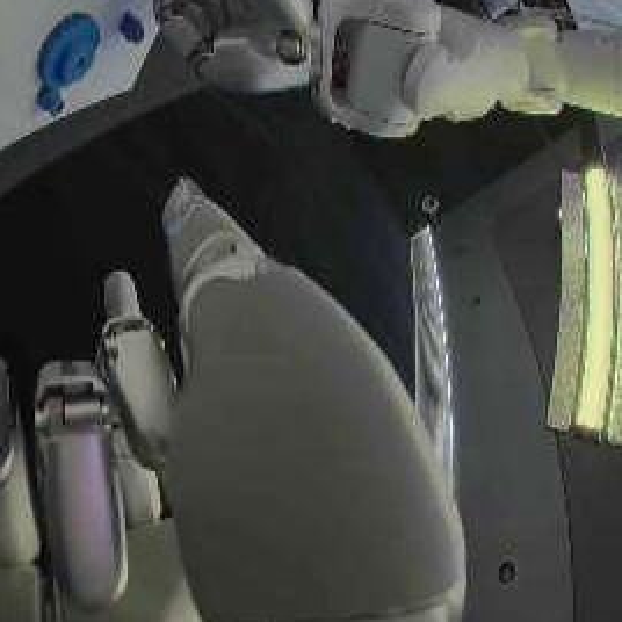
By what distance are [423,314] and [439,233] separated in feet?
2.509

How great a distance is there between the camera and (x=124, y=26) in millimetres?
223

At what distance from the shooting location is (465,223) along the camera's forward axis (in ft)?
8.347

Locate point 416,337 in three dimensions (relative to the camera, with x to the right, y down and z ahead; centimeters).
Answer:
(75.1, 14.0, 221.3)

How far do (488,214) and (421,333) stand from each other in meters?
1.008

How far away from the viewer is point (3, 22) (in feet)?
0.329

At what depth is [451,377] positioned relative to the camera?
1.841 metres

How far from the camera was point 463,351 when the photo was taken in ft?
6.202

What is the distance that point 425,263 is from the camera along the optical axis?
263.0cm

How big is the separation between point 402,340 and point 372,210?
0.773m

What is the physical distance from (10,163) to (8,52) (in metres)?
0.139

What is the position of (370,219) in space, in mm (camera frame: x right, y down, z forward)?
(418, -496, 2158)

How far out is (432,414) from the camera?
1.765 metres

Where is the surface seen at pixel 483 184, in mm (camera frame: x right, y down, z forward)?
(1564, -871, 2589)

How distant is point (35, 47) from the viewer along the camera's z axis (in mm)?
144

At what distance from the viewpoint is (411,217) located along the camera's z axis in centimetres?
289.8
